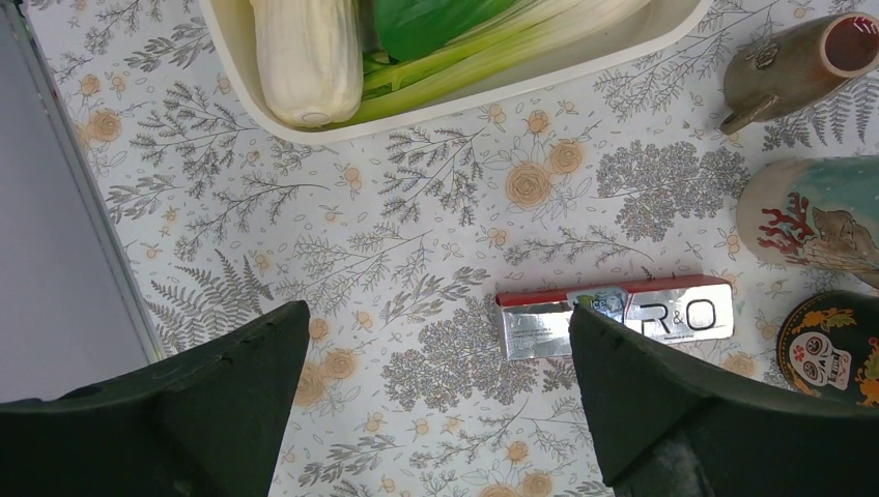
- If the gripper moved sideways into the handle @ [737, 121], which side of the gripper, left or right, would lead into the contact, as the camera sees it?
1. left 2. right
- 2
- If the robot shifts sideways to the camera's left, does it go away from or toward the small brown mug @ [795, 66]?
1. away from 2. toward
- 1
- Scanning the gripper right-to-left across the camera view, does it line up with the handle @ [737, 121] before or after crossing where it is now?
1. before 2. after
- 1
